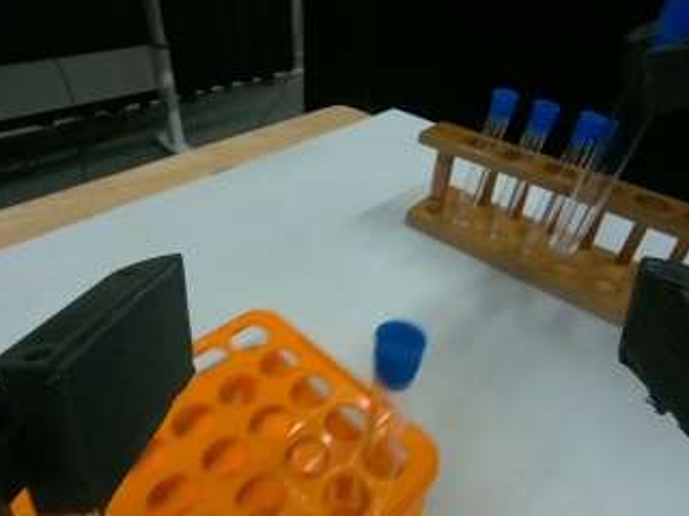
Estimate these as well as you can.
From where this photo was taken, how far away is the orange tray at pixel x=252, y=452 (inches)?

7.3 in

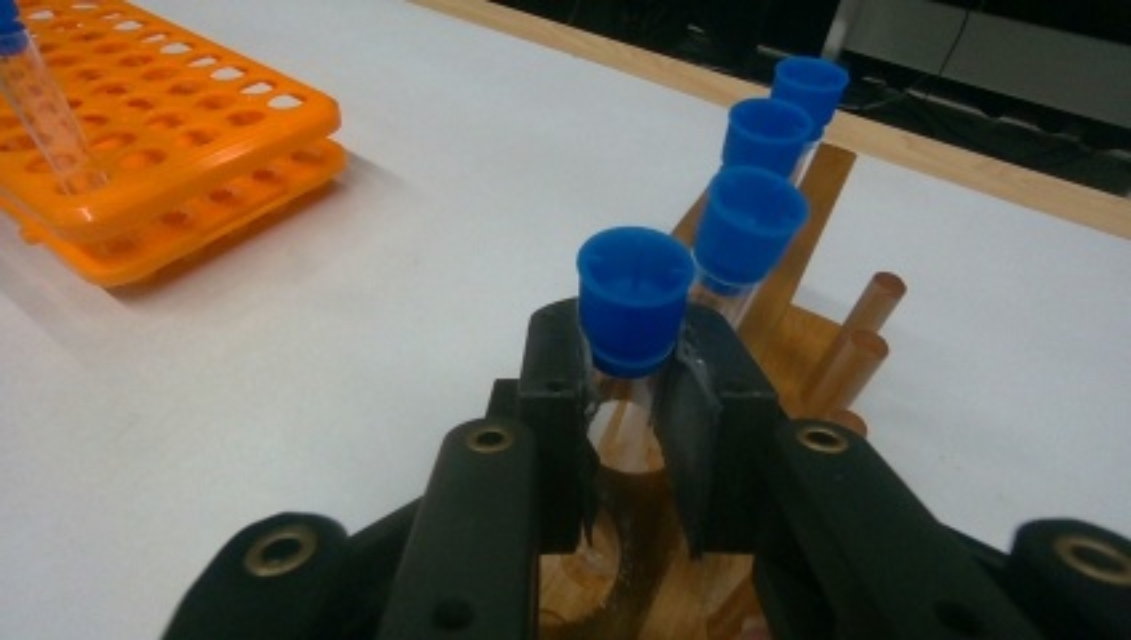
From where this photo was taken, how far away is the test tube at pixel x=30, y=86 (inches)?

7.4 in

